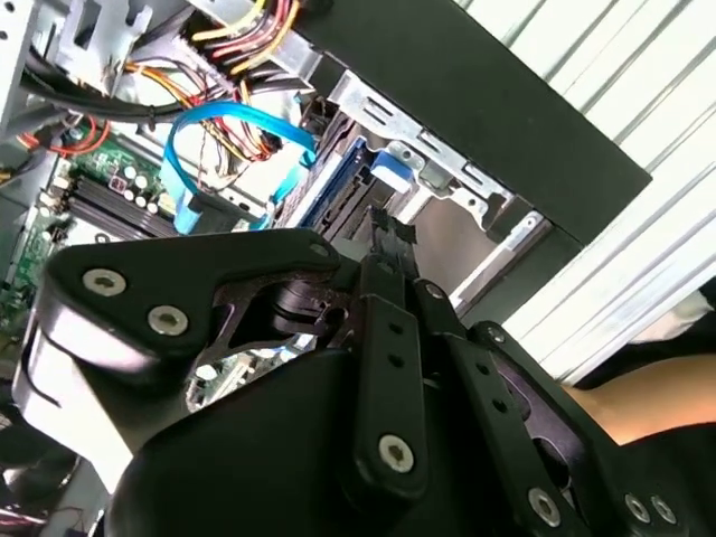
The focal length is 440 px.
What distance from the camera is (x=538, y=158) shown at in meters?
0.166

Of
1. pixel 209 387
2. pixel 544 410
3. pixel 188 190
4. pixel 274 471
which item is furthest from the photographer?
pixel 209 387

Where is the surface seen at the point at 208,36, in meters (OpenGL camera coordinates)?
(-0.047, 0.074, -0.141)

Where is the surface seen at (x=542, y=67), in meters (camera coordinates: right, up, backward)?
(0.134, 0.143, -0.316)

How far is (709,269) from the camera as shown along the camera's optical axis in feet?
1.319

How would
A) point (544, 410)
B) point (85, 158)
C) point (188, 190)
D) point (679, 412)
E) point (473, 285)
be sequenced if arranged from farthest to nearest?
point (679, 412), point (85, 158), point (473, 285), point (188, 190), point (544, 410)

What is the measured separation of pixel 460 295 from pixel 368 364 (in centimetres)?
13.5

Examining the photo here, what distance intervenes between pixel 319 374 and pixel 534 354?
1.382 ft

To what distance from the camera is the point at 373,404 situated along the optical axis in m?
0.070

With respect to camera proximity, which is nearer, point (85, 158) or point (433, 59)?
point (433, 59)

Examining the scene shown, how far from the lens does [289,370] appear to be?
0.259 feet

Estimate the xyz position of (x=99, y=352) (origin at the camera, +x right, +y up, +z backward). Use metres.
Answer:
(-0.039, -0.013, -0.067)

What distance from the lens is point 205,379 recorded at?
1.408 feet

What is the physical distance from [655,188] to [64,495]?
52.7 centimetres

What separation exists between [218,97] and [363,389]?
236 mm

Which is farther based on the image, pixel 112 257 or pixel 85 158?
pixel 85 158

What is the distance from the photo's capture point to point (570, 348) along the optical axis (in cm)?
44.8

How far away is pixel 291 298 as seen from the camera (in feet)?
0.358

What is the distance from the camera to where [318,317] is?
0.370ft

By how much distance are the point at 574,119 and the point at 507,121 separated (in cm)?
2.4

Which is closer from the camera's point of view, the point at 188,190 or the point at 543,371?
the point at 543,371

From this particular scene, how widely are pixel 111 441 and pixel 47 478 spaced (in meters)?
0.360

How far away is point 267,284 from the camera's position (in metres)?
0.099
